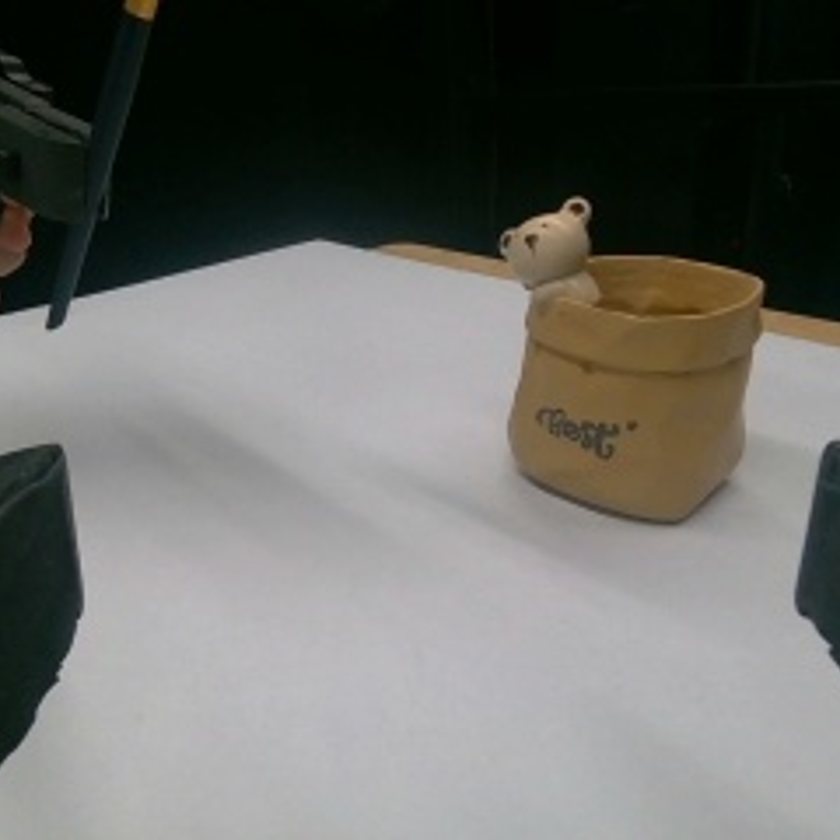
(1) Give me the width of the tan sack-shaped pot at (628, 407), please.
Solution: ~7.4 centimetres
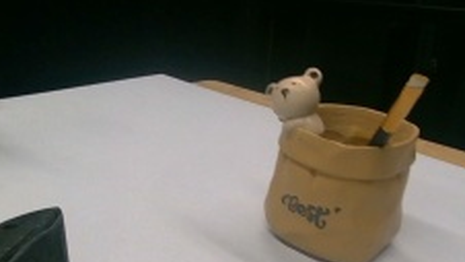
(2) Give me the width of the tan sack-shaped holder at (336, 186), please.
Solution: ~7.4 centimetres
